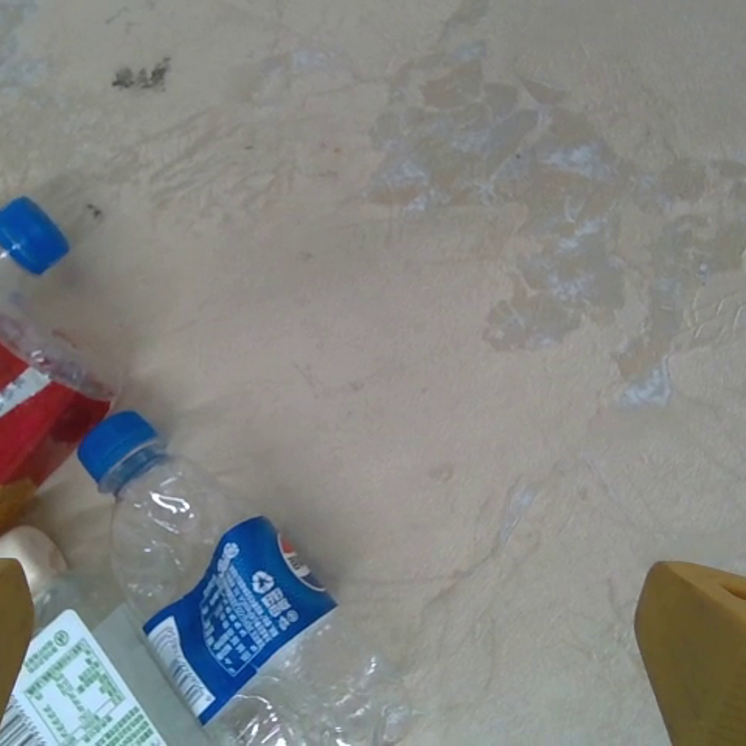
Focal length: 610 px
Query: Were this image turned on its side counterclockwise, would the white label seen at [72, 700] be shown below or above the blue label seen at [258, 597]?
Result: below
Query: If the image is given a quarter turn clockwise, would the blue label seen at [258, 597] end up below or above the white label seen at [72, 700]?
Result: below
